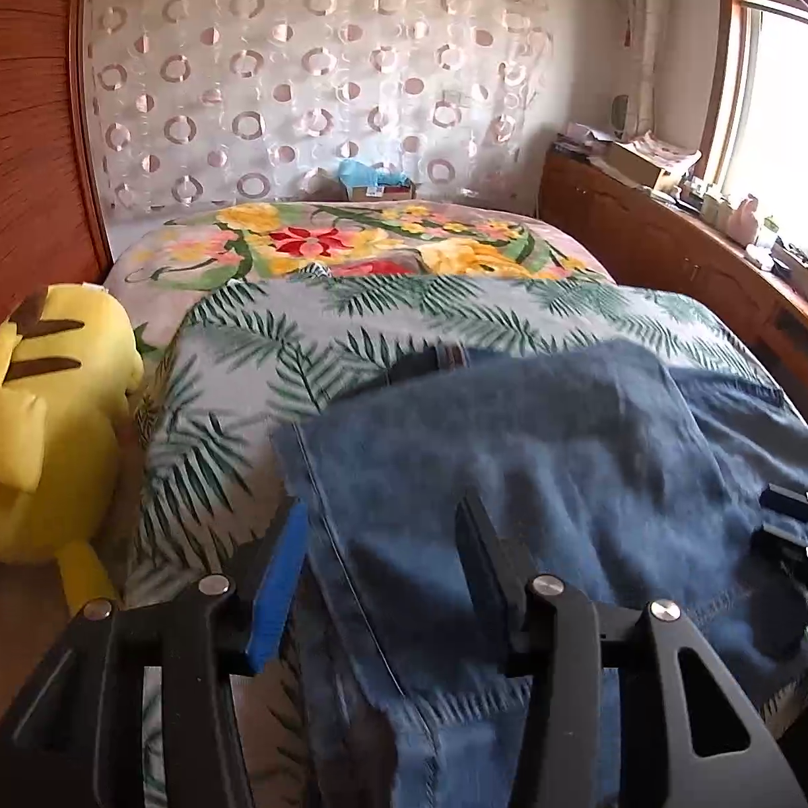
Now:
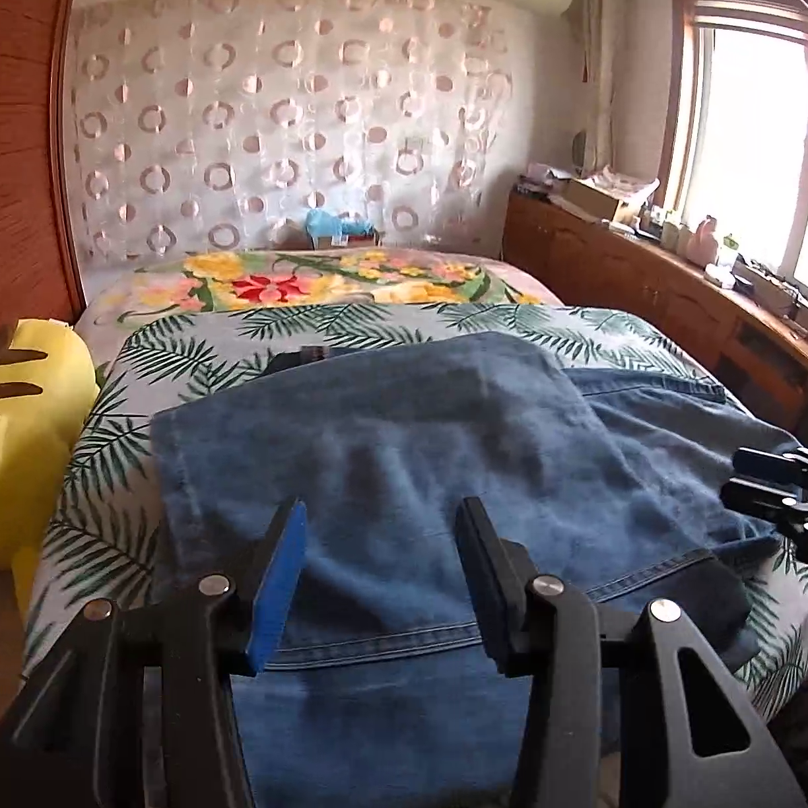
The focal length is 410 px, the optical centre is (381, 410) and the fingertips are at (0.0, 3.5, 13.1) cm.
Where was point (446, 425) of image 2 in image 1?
[588, 442]
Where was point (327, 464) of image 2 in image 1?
[486, 491]
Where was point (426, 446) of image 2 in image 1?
[573, 466]
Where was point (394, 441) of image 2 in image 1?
[545, 462]
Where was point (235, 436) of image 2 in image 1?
[380, 460]
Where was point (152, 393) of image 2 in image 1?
[234, 382]
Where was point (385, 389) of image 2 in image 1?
[534, 404]
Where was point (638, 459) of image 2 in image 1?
[723, 468]
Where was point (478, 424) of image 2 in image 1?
[615, 440]
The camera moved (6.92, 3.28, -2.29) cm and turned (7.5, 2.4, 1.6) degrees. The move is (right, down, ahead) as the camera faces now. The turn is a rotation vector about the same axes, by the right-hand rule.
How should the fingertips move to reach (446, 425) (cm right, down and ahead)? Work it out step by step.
Match in image 1: (588, 442)
Lens distortion: too large to triangulate
Depth: about 22.4 cm
Right of the camera = (x - centre x) * depth / focal length = (446 - 381) * 22.4 / 410 = 3.6 cm
Down from the camera = (y - centre y) * depth / focal length = (425 - 410) * 22.4 / 410 = 0.8 cm
Offset = (right, down, depth) - fingertips = (3.6, 0.8, 22.4) - (0.0, 3.5, 13.1) = (3.6, -2.7, 9.3) cm
Would closing now pinch that exact spot? no
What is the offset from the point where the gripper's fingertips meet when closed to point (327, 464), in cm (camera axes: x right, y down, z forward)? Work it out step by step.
Match in image 1: (486, 491)
Lens distortion: small
With the camera's turn undone = (486, 491) rotated by (-7.5, -2.4, -1.6) degrees = (474, 545)
Shift in x = 474 - 327 = 147 px
Pixels from centre = 474 - 381 = 93 px
Depth = (focal length * move right - pixels from centre * move ahead) / shift = (410 * 6.92 - 93 * (-2.29)) / 147 = (2837.2 - (-212.97)) / 147 = 3050.17 / 147 = 20.7 cm
Right of the camera = (x - centre x) * depth / focal length = (327 - 381) * 20.7 / 410 = -2.7 cm
Down from the camera = (y - centre y) * depth / focal length = (464 - 410) * 20.7 / 410 = 2.7 cm
Offset = (right, down, depth) - fingertips = (-2.7, 2.7, 20.7) - (0.0, 3.5, 13.1) = (-2.7, -0.8, 7.6) cm
Would closing now pinch that exact spot? no
